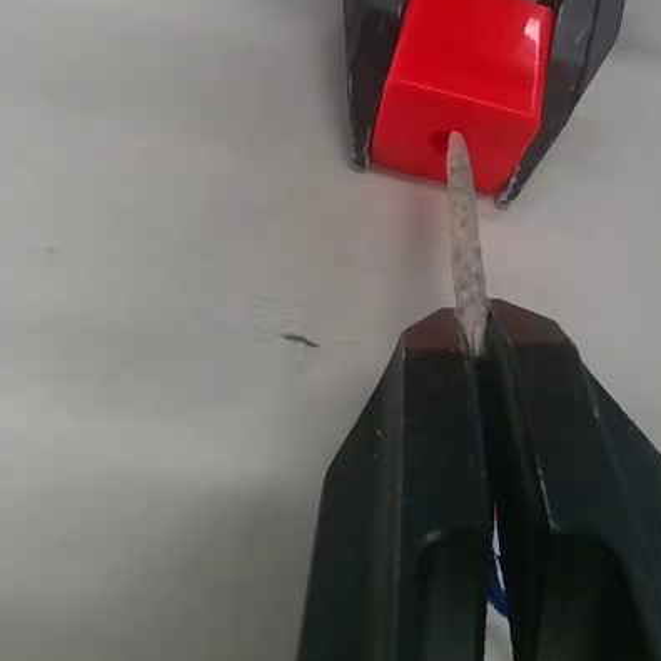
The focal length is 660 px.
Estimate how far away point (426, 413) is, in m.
0.07
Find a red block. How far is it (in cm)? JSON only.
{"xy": [468, 70], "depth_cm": 12.6}
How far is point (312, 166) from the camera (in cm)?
14.1
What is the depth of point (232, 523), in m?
0.10
